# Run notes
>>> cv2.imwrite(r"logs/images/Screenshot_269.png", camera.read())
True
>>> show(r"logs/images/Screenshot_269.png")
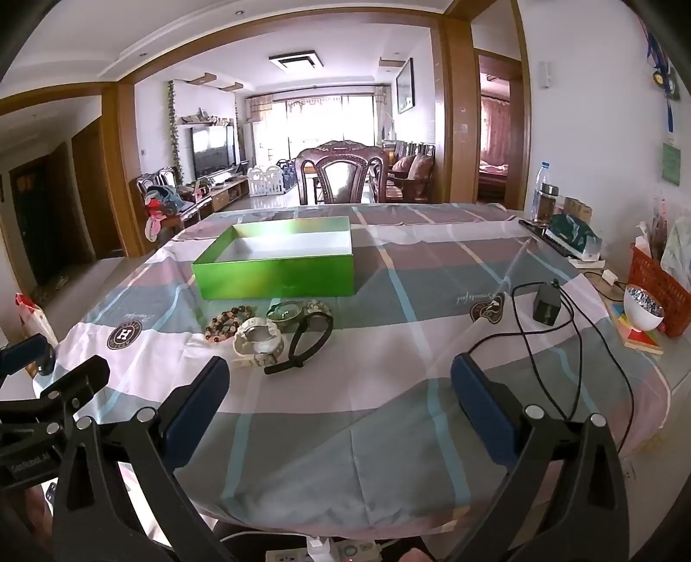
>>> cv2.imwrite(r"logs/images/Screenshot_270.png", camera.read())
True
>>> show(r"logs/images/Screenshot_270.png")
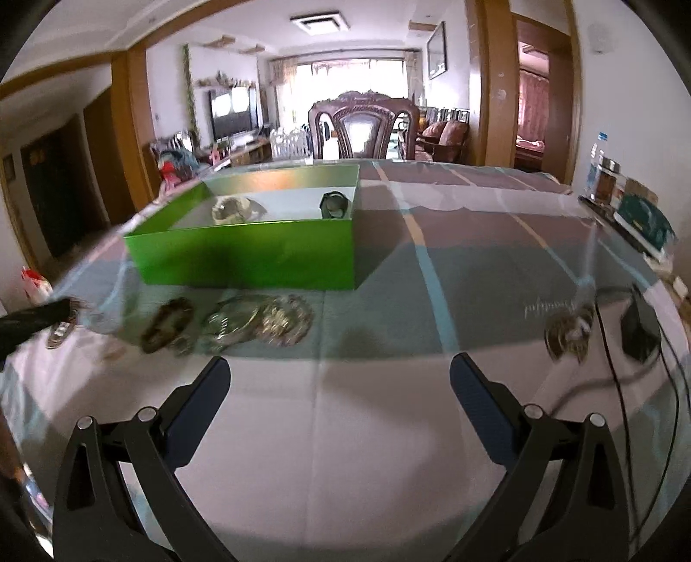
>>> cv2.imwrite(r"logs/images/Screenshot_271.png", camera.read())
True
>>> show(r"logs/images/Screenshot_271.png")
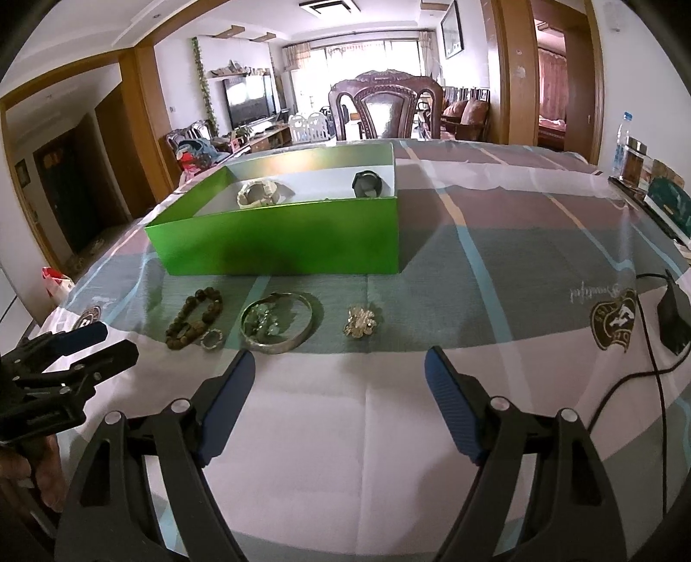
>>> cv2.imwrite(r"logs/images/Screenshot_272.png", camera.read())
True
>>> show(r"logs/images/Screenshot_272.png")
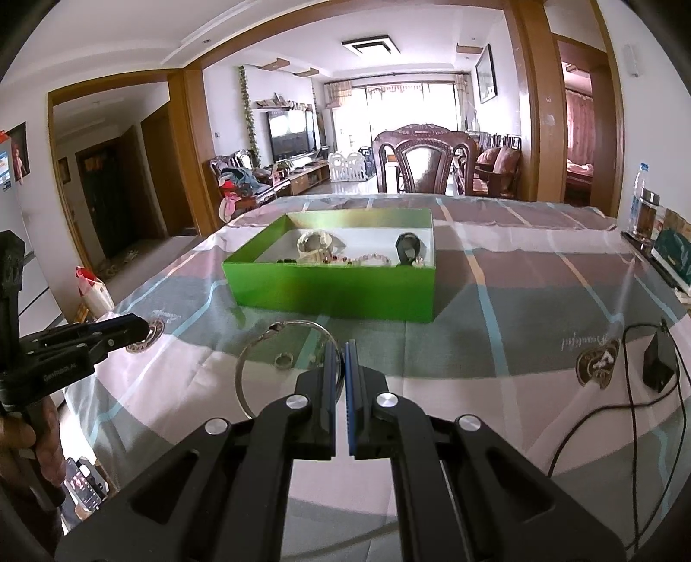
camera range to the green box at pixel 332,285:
11.9 inches
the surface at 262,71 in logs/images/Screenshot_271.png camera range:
153.0 inches
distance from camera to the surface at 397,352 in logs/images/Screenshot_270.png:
7.6 inches
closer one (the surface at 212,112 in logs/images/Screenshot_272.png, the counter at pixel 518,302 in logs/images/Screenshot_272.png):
the counter at pixel 518,302 in logs/images/Screenshot_272.png
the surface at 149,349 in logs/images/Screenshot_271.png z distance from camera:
7.8 inches
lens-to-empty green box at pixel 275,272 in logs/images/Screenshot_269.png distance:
16.0 inches
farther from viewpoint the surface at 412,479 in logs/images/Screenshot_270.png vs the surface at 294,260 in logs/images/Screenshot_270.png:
the surface at 294,260 in logs/images/Screenshot_270.png
